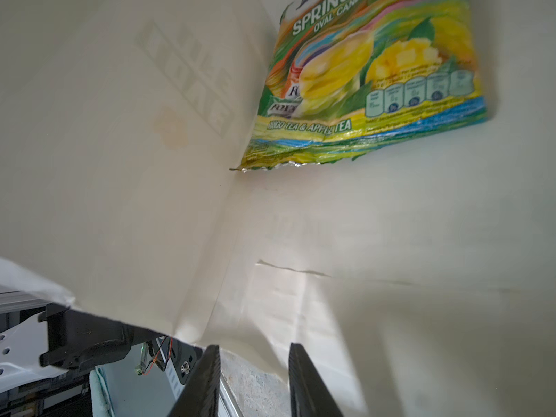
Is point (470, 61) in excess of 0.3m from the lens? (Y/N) N
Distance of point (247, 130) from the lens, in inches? 8.4in
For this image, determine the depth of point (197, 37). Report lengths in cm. 16.5cm
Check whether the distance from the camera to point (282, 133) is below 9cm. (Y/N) N
